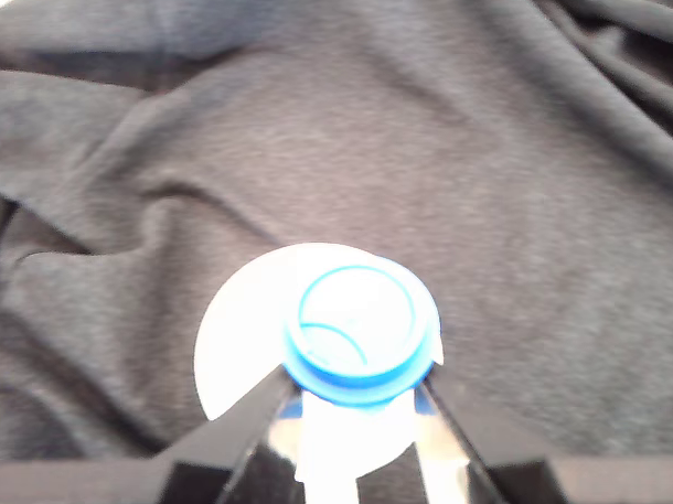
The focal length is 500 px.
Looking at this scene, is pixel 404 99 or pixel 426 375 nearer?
pixel 426 375

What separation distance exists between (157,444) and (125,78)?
0.22 metres

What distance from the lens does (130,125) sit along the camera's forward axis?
0.953 ft

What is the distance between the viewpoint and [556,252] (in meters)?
0.27

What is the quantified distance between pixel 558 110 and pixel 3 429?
0.34 meters

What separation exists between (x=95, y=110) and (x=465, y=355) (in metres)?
0.25

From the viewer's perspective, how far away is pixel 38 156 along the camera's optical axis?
27.7 centimetres

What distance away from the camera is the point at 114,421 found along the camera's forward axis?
22.8 cm

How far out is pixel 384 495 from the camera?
0.725 feet

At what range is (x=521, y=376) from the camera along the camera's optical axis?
24.2 cm

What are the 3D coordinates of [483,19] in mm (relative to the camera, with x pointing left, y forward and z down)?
(-95, 321, -150)

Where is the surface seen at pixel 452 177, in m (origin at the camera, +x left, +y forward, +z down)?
(-0.068, 0.289, -0.044)

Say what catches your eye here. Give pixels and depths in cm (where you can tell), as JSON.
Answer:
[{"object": "dark cloth", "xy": [420, 148], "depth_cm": 29.8}, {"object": "blue coffee capsule", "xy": [360, 331]}]

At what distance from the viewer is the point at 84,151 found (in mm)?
281

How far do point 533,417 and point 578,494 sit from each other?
20.1 cm

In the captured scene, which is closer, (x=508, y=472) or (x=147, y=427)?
(x=508, y=472)

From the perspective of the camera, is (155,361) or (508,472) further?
(155,361)

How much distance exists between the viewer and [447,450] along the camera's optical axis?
3.69 inches
